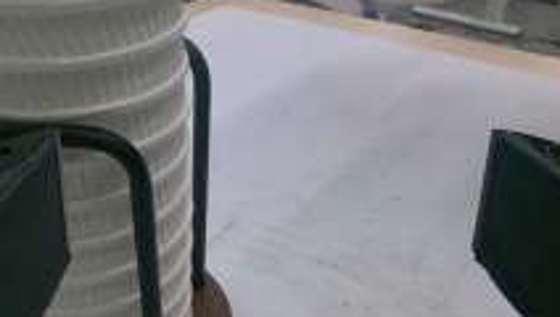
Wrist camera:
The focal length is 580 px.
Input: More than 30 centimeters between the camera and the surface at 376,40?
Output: Yes.
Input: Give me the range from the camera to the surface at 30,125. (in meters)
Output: The surface at 30,125 sits about 0.147 meters away.
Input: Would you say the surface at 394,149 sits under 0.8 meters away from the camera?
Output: Yes.
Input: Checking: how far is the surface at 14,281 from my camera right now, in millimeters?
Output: Roughly 77 millimeters from the viewpoint.
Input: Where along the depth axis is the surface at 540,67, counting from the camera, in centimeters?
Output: It's about 58.5 centimeters away.
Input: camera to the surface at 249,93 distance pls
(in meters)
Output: 0.476 meters, roughly.
